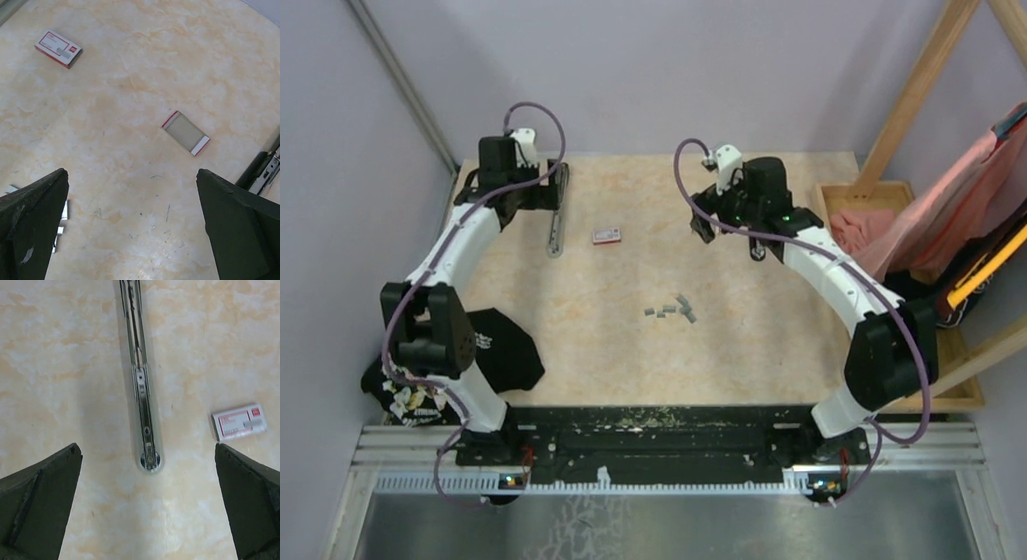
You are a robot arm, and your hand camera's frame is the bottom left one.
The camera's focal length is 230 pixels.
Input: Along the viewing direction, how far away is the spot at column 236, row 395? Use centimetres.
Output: 31.9 centimetres.
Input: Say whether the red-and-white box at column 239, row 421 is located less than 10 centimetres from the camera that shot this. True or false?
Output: False.
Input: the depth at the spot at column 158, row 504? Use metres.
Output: 0.317 metres.
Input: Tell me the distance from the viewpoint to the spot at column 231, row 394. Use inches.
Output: 12.6 inches.
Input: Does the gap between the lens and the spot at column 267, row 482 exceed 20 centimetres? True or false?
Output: False.
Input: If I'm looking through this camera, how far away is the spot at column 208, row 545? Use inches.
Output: 12.2 inches.
